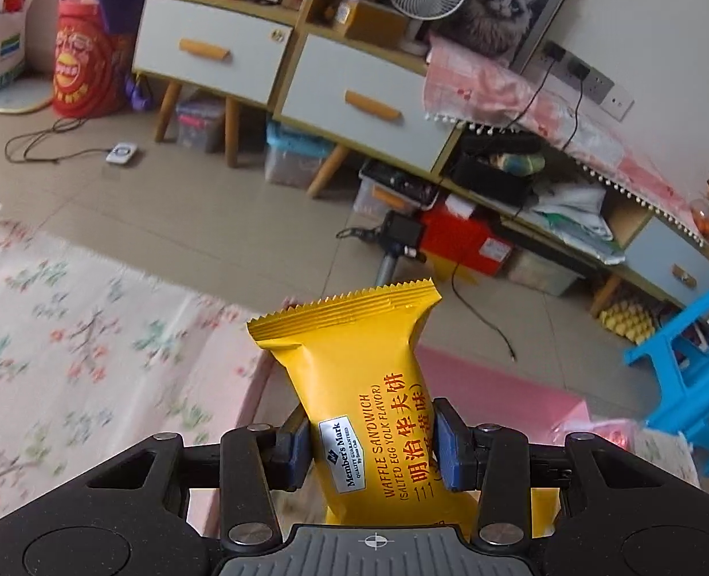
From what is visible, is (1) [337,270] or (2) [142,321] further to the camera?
(1) [337,270]

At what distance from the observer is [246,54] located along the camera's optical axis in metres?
0.791

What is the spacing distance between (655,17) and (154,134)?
1398 mm

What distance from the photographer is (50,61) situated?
1018mm

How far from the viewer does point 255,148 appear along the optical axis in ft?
3.445

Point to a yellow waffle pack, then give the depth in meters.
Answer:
(362,398), 0.129 meters

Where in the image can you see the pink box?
(467, 375)

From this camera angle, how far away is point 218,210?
90.7 centimetres

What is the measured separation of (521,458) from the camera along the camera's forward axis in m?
0.081

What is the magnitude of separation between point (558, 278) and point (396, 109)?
637 mm

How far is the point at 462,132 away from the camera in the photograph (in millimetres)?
853

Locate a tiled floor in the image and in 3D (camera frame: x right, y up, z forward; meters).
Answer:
(147, 185), at (-0.474, 0.236, 0.876)

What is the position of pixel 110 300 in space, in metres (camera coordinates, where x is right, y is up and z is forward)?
(-0.178, -0.007, 0.275)

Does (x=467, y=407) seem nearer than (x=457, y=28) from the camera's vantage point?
Yes

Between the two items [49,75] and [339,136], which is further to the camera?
[49,75]

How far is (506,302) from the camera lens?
1034mm

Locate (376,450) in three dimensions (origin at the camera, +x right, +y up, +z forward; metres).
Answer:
(0.006, -0.049, 0.123)

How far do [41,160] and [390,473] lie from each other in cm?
110.6

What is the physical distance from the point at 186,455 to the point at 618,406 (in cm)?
112.1

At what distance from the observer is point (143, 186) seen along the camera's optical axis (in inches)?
34.14

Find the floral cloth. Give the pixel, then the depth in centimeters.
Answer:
(50, 345), 23.3 centimeters
